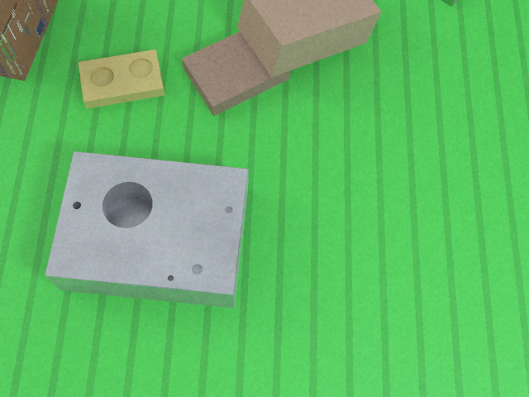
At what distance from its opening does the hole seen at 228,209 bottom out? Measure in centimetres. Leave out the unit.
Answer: 0.3
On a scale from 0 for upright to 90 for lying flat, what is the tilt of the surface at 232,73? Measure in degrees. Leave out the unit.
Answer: 90
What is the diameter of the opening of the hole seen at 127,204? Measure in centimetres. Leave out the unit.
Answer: 3.5
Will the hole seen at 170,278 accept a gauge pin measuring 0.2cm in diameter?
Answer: Yes.
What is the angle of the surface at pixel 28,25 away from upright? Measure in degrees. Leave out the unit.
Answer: 0
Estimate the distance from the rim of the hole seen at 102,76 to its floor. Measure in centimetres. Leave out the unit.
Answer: 0.5
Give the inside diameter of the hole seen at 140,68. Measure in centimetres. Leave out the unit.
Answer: 1.9
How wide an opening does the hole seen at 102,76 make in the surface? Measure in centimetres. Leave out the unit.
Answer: 1.9
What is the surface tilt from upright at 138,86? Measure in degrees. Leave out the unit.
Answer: 90
